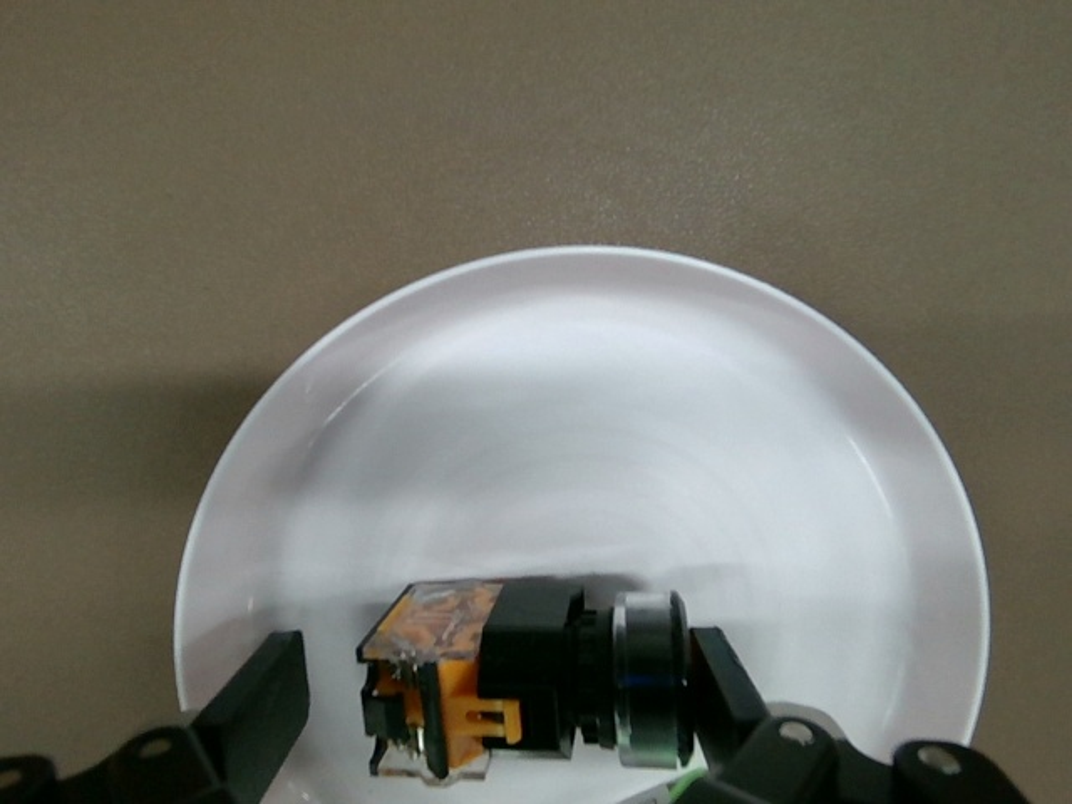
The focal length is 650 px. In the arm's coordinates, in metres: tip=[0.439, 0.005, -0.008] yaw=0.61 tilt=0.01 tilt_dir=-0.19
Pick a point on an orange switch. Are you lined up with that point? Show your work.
Orange switch: at (505, 669)
Spot straight below the gripper: (496, 640)
Offset right in the picture ≈ 0.004 m
Offset up in the picture ≈ 0.012 m, after correcting for the viewing angle (in raw pixels, the point is below the landing spot)
Picture right, in the arm's axes = (cos(yaw), sin(yaw)) = (cos(0.61), sin(0.61)) = (0.820, 0.573)
Picture up, in the arm's axes = (-sin(yaw), cos(yaw)) = (-0.573, 0.820)
Move = offset right × picture right + offset up × picture up = 0.004 × (0.820, 0.573) + 0.012 × (-0.573, 0.820) = (-0.004, 0.012) m
Goal = tip + move = (0.439, 0.005) + (-0.004, 0.012) = (0.435, 0.017) m
Length of the move = √((-0.004)² + 0.012²) = 0.013 m
Lined up (within 0.02 m)? 0.013 < 0.02, so yes
